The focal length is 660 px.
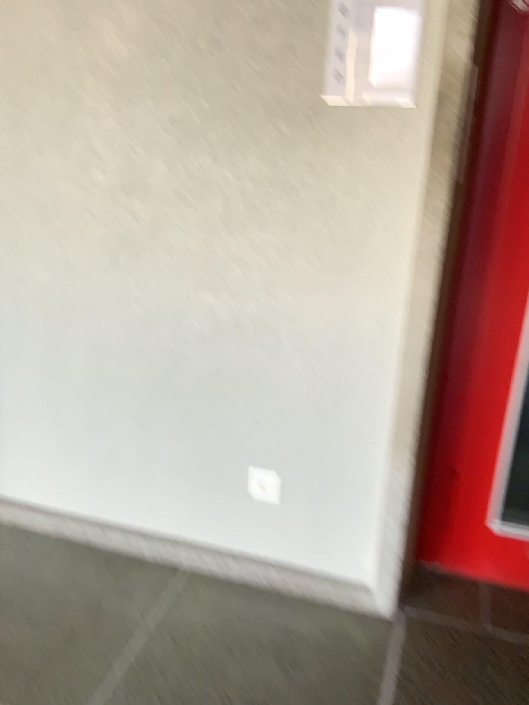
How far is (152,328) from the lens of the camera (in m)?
1.93

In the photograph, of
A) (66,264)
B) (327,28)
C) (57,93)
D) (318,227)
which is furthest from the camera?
(66,264)

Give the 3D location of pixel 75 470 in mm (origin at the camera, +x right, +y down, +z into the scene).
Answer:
(-624, 389, 2187)

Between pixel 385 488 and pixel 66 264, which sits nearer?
pixel 385 488

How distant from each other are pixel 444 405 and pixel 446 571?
0.58m

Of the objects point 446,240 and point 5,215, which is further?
point 5,215

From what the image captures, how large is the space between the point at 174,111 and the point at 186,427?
2.96 feet

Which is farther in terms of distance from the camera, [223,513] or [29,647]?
[223,513]

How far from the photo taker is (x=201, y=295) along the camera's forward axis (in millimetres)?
1852

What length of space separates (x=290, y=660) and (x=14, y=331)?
4.21 ft

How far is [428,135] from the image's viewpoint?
1.54 meters

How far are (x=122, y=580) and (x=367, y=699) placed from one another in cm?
82

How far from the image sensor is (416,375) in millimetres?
1699

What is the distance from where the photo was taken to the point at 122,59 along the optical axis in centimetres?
172

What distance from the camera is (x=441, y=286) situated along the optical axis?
1761 millimetres

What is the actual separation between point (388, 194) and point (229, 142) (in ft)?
1.42

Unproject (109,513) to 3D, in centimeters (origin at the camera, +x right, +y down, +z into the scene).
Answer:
(-51, 53, 219)

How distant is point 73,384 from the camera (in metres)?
2.08

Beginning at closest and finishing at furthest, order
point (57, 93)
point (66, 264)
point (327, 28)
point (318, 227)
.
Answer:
point (327, 28)
point (318, 227)
point (57, 93)
point (66, 264)

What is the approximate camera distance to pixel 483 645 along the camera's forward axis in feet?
6.12

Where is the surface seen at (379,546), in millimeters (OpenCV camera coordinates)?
(332, 561, 1907)

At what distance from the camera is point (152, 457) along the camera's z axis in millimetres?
2075

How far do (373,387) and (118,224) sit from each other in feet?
2.78
